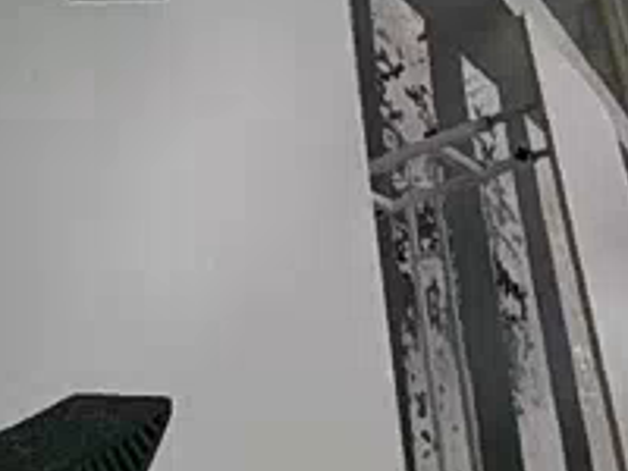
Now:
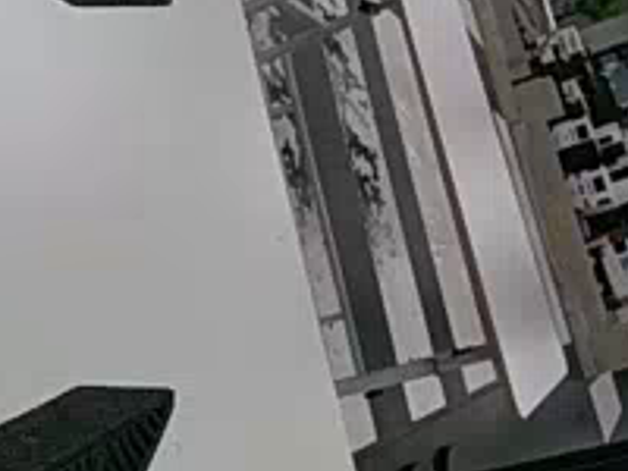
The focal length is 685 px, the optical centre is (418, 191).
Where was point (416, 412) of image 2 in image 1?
out of view
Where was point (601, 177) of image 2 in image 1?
out of view
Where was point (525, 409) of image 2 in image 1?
out of view
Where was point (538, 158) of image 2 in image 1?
out of view
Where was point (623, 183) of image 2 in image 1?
out of view
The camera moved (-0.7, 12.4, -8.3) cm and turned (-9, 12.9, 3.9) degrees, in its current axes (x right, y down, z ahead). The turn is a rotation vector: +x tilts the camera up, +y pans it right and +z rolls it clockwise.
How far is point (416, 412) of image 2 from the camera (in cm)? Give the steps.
In image 1: out of view, so can't triangulate
Estimated depth ≈ 264.9 cm
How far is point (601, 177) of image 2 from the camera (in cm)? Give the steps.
In image 1: out of view, so can't triangulate
Estimated depth ≈ 949.3 cm
